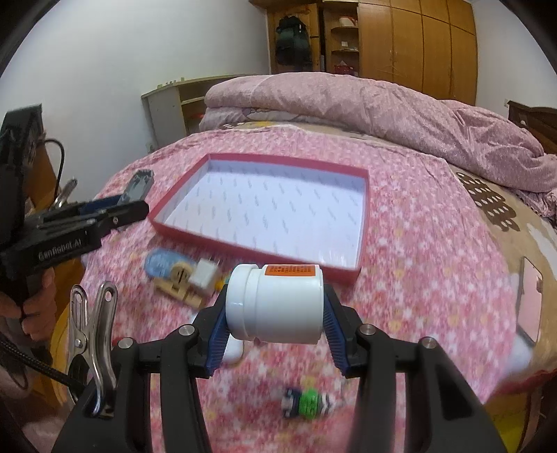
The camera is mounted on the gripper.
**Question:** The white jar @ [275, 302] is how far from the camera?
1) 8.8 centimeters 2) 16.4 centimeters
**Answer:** 1) 8.8 centimeters

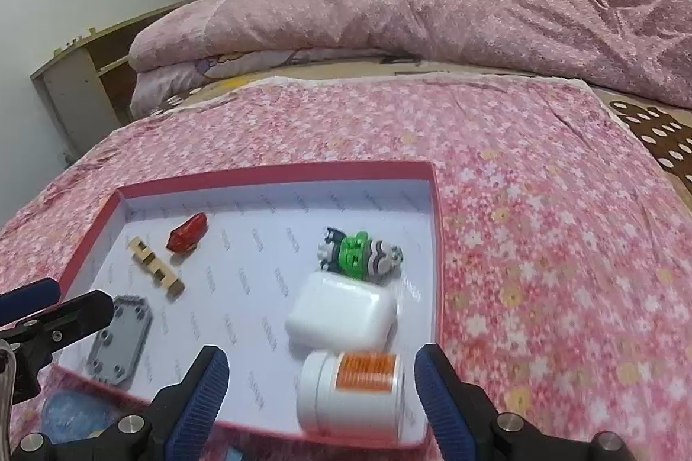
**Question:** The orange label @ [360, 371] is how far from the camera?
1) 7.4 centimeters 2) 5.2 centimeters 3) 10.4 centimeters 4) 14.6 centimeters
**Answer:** 4) 14.6 centimeters

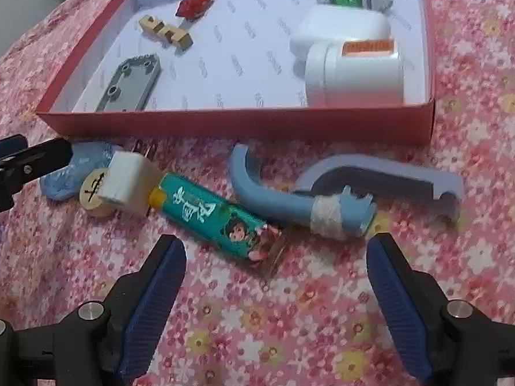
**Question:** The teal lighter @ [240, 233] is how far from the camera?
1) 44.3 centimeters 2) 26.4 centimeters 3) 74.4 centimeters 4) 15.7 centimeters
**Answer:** 4) 15.7 centimeters

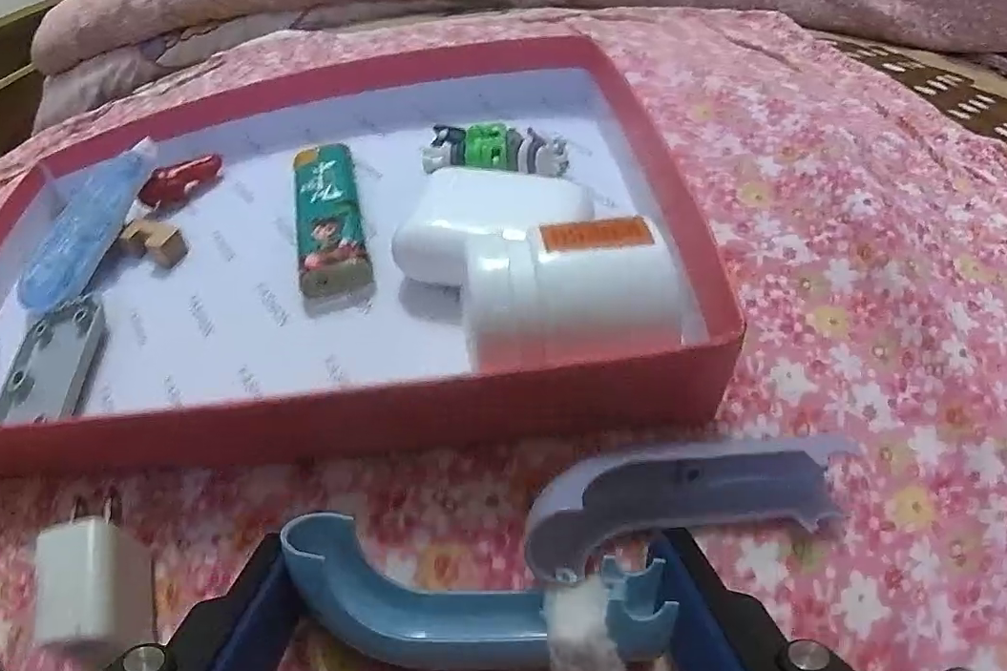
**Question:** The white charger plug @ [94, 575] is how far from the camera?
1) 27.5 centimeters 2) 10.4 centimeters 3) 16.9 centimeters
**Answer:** 2) 10.4 centimeters

